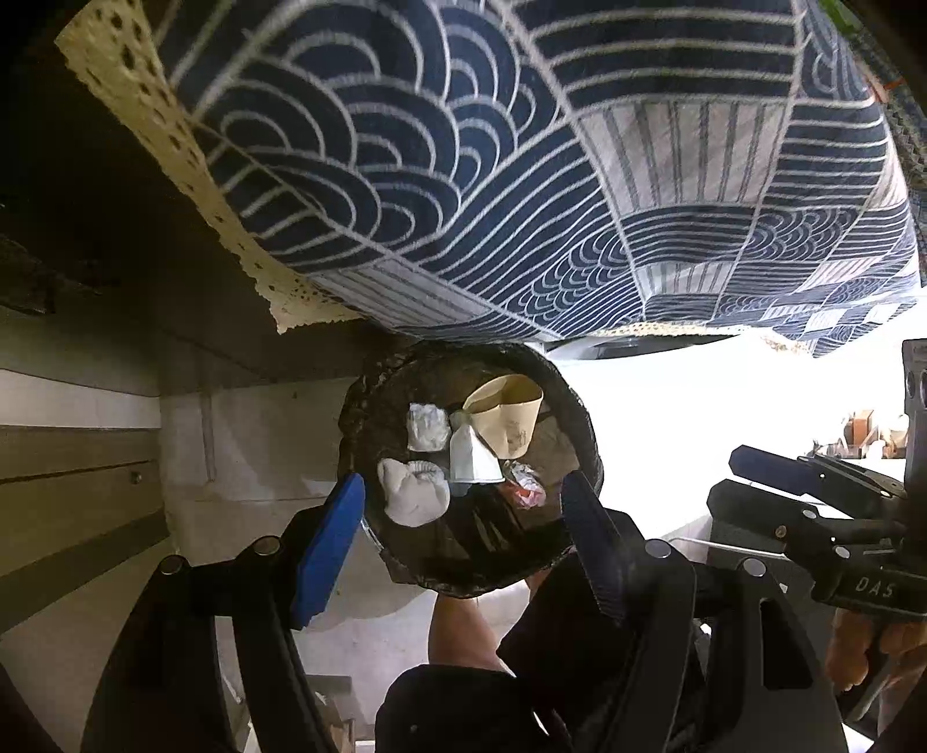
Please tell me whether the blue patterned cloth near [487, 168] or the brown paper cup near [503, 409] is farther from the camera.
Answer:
That's the brown paper cup.
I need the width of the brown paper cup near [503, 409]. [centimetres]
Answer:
I'd say 8.2 cm.
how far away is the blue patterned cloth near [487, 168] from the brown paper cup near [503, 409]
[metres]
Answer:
Straight line: 0.296 m.
